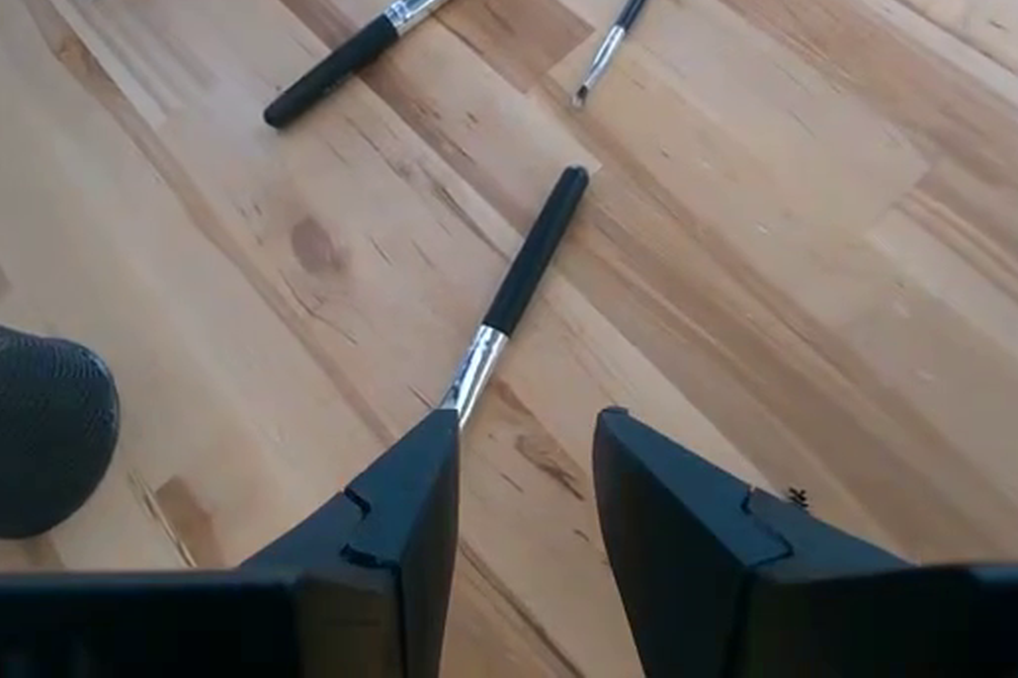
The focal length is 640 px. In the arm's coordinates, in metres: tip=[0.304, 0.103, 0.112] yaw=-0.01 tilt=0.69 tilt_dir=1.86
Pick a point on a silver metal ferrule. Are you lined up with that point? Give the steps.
Silver metal ferrule: at (477, 364)
Where the gripper would land, going straight down: (590, 478)
Gap right in the image ≈ -0.038 m
Gap up in the image ≈ 0.041 m
Image right, in the arm's axes = (cos(yaw), sin(yaw)) = (cos(-0.01), sin(-0.01)) = (1.000, -0.010)
Image up, in the arm's axes = (-sin(yaw), cos(yaw)) = (0.010, 1.000)
Move = gap right * image right + gap up * image up = -0.038 * (1.000, -0.010) + 0.041 * (0.010, 1.000) = (-0.038, 0.041) m
New position = tip + move = (0.304, 0.103) + (-0.038, 0.041) = (0.266, 0.144) m
Distance to move = sqrt((-0.038)^2 + 0.041^2) = 0.056 m
Lined up (within 0.02 m)? 0.056 >= 0.02, so no
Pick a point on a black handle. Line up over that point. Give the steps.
Black handle: at (368, 44)
Where the gripper would land, going straight down: (590, 478)
Gap right in the image ≈ -0.088 m
Gap up in the image ≈ 0.189 m
Image right, in the arm's axes = (cos(yaw), sin(yaw)) = (cos(-0.01), sin(-0.01)) = (1.000, -0.010)
Image up, in the arm's axes = (-sin(yaw), cos(yaw)) = (0.010, 1.000)
Move = gap right * image right + gap up * image up = -0.088 * (1.000, -0.010) + 0.189 * (0.010, 1.000) = (-0.086, 0.190) m
New position = tip + move = (0.304, 0.103) + (-0.086, 0.190) = (0.218, 0.293) m
Distance to move = sqrt((-0.086)^2 + 0.190^2) = 0.209 m
Lined up before the move (within 0.02 m)? 0.209 >= 0.02, so no
